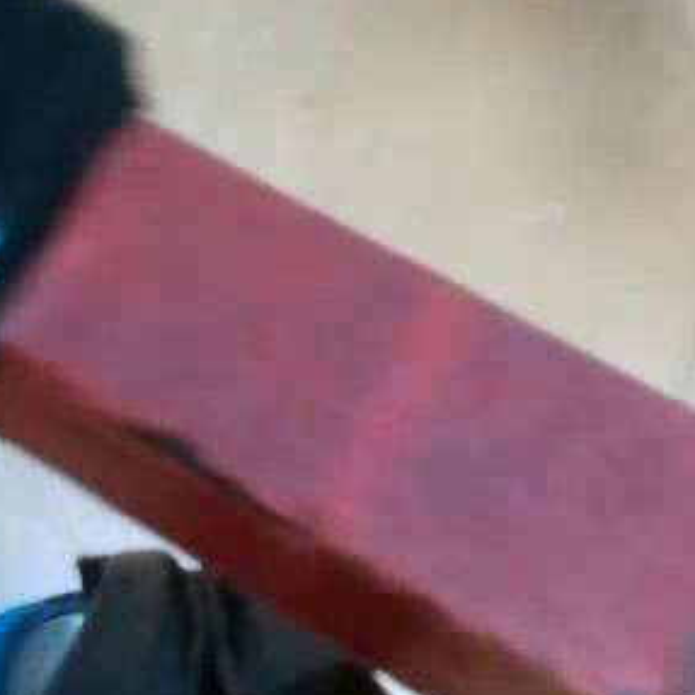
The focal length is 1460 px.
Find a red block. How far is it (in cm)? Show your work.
Pixel: (480, 507)
Opposite edges: (290, 614), (462, 290)
Span in pixels = √((462 − 290)² + (614 − 290)²) = 367 px
True span ≈ 2.2 cm
Distance = focal length × true span / span in pixels = 1460 × 2.2 / 367 = 8.8 cm
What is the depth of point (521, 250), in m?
0.32
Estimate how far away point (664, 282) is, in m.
0.32
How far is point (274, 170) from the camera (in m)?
0.32
